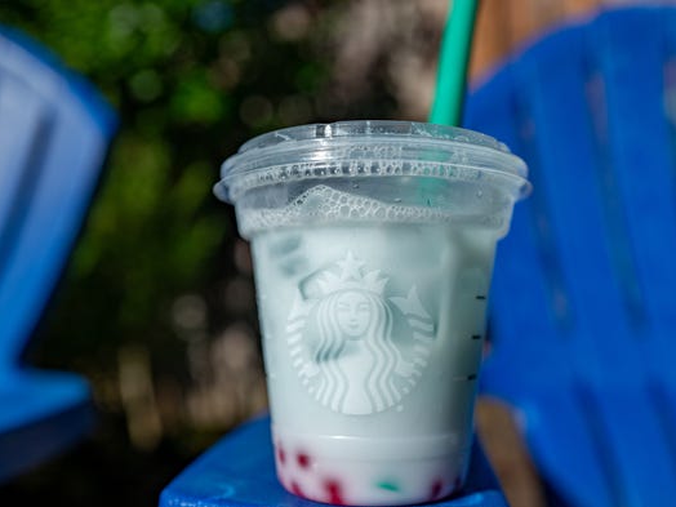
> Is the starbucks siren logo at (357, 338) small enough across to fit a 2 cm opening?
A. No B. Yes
A
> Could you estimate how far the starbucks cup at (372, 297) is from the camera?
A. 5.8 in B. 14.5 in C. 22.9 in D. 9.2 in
B
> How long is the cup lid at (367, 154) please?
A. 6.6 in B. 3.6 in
B
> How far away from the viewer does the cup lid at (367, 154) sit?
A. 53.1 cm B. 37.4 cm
B
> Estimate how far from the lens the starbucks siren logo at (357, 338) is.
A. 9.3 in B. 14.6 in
B
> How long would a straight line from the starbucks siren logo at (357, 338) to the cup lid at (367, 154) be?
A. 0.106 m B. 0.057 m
B
